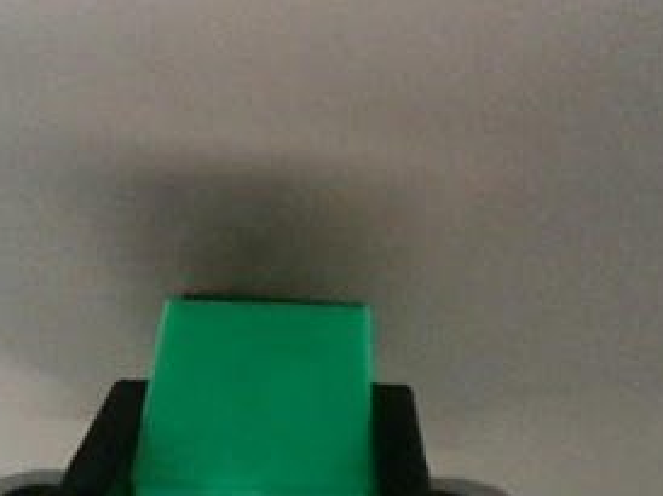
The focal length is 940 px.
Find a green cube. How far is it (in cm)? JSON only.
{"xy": [255, 451], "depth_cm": 13.5}
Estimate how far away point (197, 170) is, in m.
0.143
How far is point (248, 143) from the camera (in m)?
0.139
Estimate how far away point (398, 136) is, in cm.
13.5
